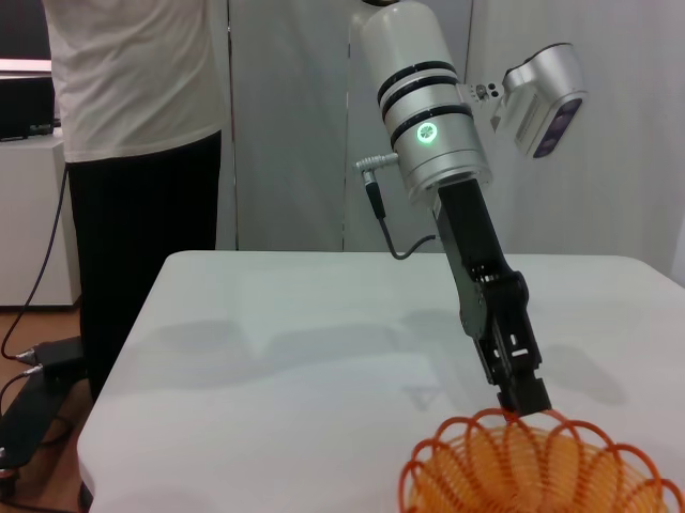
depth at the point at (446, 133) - 42.8 cm
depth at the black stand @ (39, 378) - 161.2 cm
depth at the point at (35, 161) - 190.2 cm
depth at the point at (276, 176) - 199.9 cm
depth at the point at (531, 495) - 36.7 cm
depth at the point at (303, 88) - 191.0 cm
